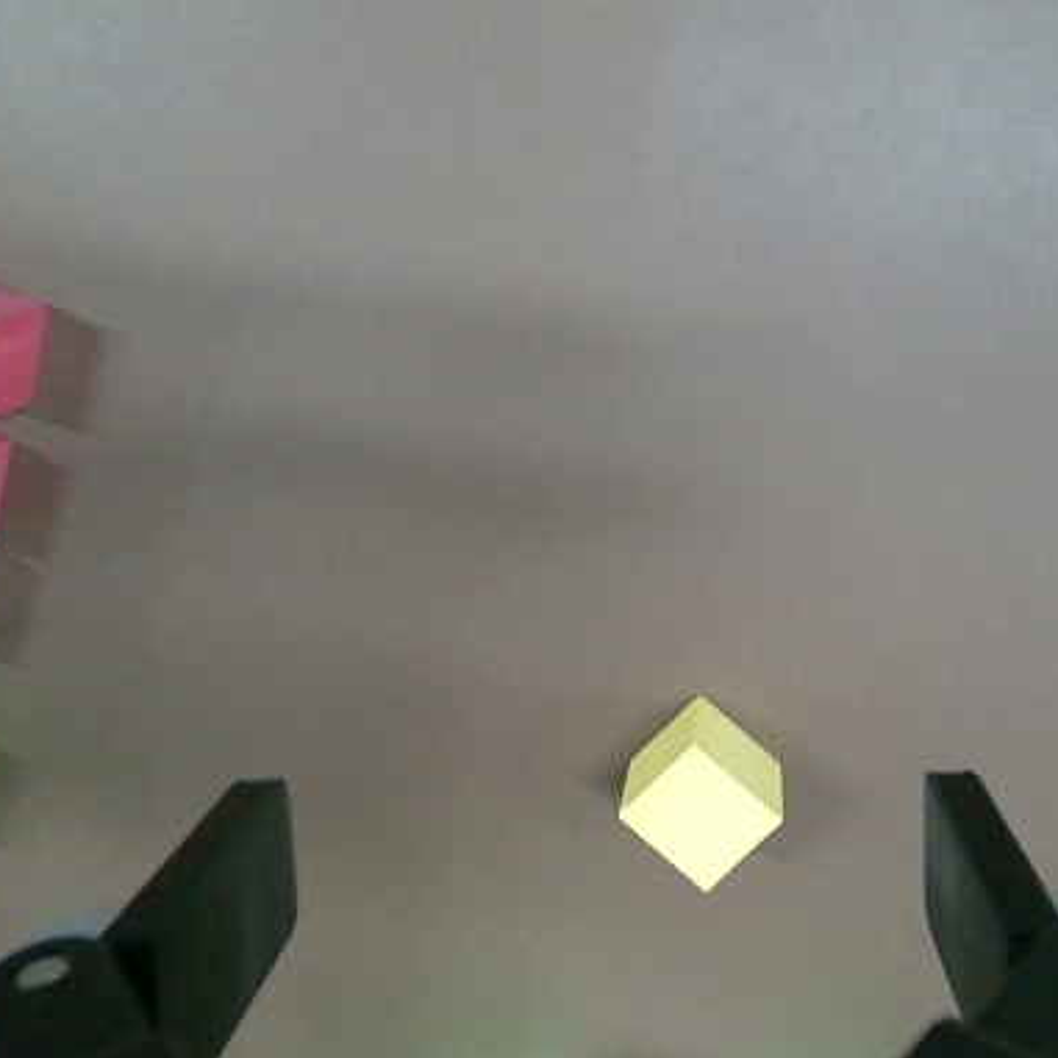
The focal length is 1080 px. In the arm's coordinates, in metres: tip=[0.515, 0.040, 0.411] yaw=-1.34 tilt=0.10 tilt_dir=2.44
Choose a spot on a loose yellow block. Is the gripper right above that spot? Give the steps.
Loose yellow block: pixel (703, 792)
Spot straight below the gripper: (718, 375)
Error right in the image ~ -0.005 m
Error up in the image ~ -0.210 m
Image right, in the arm's axes = (cos(yaw), sin(yaw)) = (cos(-1.34), sin(-1.34)) = (0.229, -0.973)
Image up, in the arm's axes = (-sin(yaw), cos(yaw)) = (0.973, 0.229)
Move = error right * image right + error up * image up = -0.005 * (0.229, -0.973) + (-0.210) * (0.973, 0.229) = (-0.205, -0.043) m
New position = tip + move = (0.515, 0.040) + (-0.205, -0.043) = (0.310, -0.003) m
Length of the move = sqrt((-0.205)**2 + (-0.043)**2) = 0.209 m
Lined up (within 0.02 m)? 0.209 >= 0.02, so no
